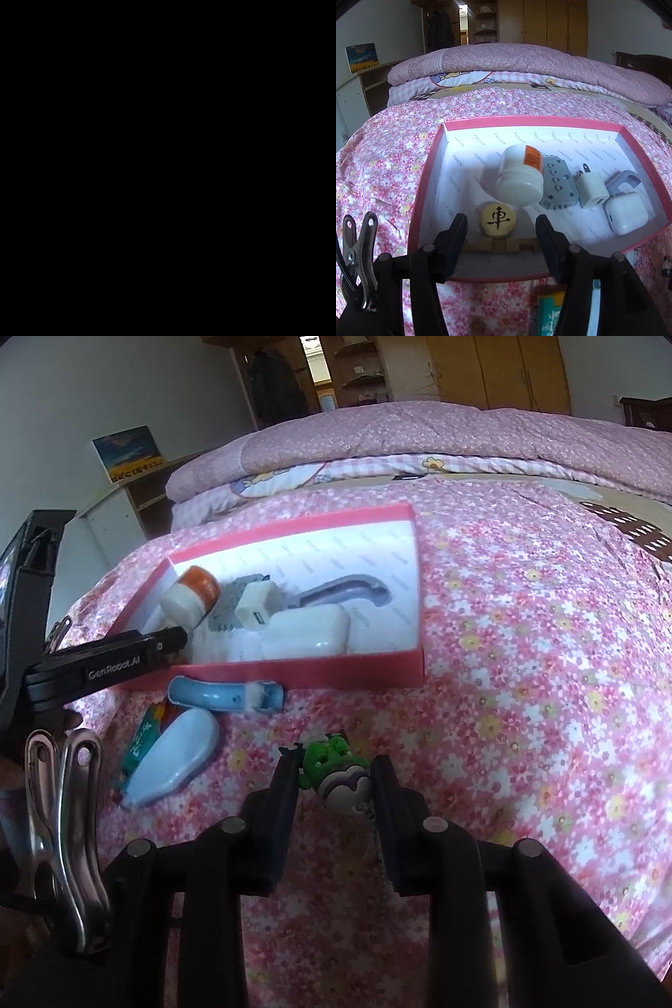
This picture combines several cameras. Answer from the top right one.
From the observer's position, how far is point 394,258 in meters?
0.062

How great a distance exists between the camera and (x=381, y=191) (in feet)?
0.447

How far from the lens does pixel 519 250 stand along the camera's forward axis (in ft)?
0.359

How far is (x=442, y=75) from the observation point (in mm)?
577

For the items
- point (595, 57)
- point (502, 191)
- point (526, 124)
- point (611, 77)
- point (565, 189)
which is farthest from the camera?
point (595, 57)

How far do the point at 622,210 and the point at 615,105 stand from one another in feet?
1.644

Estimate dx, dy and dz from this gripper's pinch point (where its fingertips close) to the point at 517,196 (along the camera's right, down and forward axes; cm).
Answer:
(1.5, -1.8, 0.1)

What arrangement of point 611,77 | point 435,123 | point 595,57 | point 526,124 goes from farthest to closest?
point 595,57, point 611,77, point 435,123, point 526,124

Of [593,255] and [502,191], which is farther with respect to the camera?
[502,191]

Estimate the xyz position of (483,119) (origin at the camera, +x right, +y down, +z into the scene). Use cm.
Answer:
(-2.6, -6.1, 19.3)

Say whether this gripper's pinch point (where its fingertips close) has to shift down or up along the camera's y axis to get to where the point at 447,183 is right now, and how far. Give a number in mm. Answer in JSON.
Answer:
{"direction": "up", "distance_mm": 26}

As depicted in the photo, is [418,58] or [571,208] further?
[418,58]

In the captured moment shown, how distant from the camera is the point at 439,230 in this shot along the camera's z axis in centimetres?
12.6

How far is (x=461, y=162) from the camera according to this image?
0.180 m

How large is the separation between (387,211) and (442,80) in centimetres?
64.2

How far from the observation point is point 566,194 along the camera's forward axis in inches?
5.77

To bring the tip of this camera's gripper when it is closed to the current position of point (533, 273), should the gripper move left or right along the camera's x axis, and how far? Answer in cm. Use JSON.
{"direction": "right", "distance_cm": 2.8}

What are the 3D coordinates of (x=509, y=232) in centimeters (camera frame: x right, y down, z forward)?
(0.5, 5.2, 12.1)

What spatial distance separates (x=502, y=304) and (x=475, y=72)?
730 millimetres

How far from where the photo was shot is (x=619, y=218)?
117mm

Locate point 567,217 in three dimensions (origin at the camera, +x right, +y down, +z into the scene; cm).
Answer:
(6.0, 4.7, 13.7)

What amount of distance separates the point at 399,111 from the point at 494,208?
1.215 ft

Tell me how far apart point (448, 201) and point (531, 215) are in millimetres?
80

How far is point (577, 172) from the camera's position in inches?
6.85

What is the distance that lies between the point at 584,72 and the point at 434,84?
27.60 inches

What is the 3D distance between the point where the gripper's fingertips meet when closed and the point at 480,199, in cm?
3.0

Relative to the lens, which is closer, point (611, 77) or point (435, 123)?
point (435, 123)
